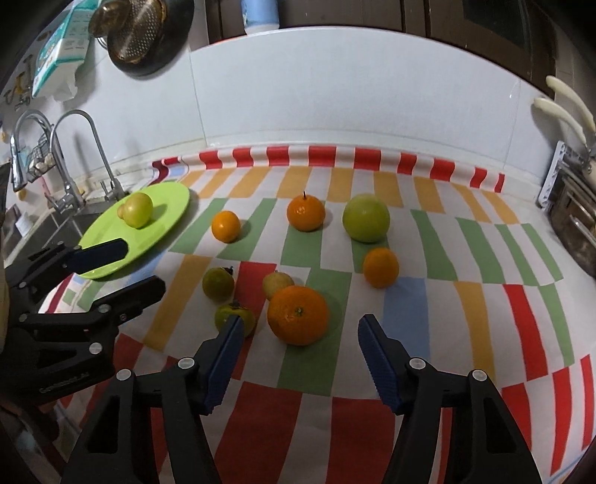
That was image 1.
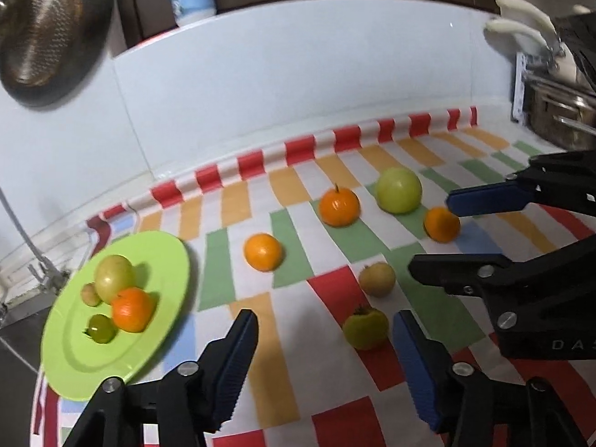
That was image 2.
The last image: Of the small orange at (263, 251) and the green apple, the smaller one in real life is the small orange.
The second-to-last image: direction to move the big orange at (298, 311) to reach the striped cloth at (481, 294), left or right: right
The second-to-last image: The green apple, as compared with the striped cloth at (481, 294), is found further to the left in the image.
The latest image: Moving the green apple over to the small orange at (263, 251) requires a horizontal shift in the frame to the left.
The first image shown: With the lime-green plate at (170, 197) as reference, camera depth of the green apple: closer.
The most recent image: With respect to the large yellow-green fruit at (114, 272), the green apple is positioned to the right in the frame.
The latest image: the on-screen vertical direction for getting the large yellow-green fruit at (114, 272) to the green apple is up
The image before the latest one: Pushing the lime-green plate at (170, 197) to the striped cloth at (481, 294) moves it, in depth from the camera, closer
